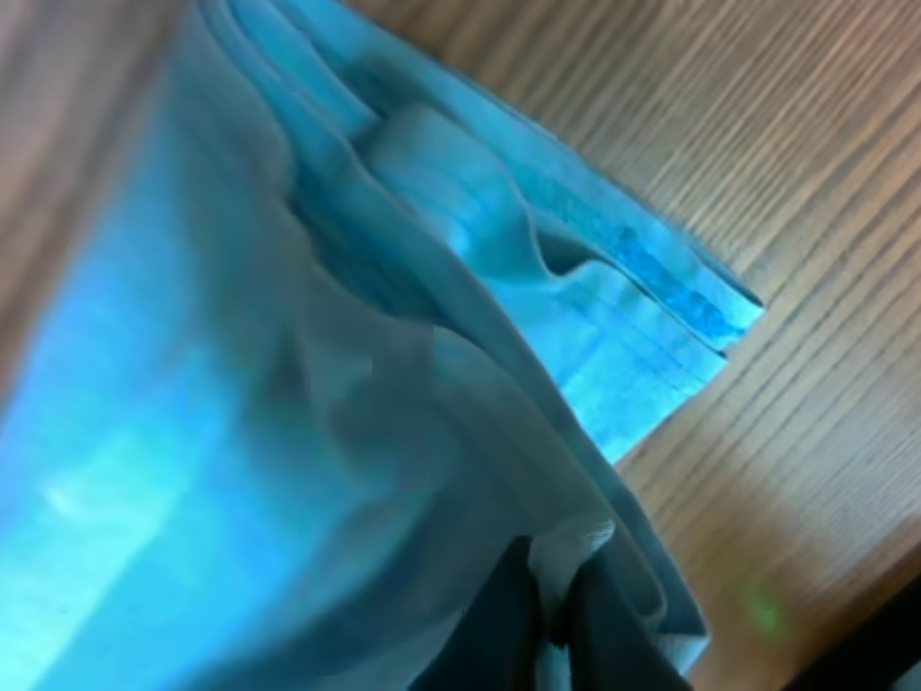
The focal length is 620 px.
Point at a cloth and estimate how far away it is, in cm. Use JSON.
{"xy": [231, 442], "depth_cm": 15.7}
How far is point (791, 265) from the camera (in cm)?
18.4
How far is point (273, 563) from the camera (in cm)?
17.2
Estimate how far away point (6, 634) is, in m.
0.171
